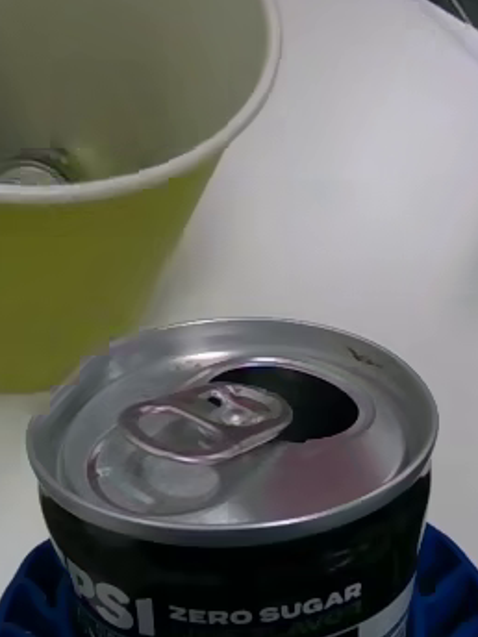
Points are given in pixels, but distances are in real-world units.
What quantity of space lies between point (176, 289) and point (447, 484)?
0.22 m

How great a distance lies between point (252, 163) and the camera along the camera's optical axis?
0.56 m

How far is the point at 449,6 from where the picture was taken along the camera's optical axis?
6.903 ft

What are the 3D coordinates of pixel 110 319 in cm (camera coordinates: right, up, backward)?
(-6.4, 0.0, -36.2)

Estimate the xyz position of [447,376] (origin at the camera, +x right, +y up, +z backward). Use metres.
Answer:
(0.148, -0.041, -0.514)

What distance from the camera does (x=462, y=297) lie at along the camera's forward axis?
55.1cm

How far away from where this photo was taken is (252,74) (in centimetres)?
30.0

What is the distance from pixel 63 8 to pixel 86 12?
0.040 feet

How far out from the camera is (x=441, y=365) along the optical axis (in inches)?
20.34

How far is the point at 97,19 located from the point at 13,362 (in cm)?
18.7

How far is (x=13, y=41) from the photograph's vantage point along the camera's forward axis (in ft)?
1.32

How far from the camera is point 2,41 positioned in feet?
1.32

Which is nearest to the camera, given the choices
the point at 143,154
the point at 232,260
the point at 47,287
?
the point at 47,287

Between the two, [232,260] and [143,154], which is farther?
[232,260]

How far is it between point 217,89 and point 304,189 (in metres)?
0.23

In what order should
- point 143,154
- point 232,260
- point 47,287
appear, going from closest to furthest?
point 47,287, point 143,154, point 232,260

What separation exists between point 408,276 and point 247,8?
28.6cm

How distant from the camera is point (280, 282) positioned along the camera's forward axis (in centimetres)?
51.5

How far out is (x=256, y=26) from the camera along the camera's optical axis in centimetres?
30.4

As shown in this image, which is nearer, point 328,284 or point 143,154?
point 143,154

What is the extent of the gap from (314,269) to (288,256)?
2.1 centimetres

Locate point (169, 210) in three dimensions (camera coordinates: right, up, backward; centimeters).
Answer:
(-2.7, 4.2, -28.3)
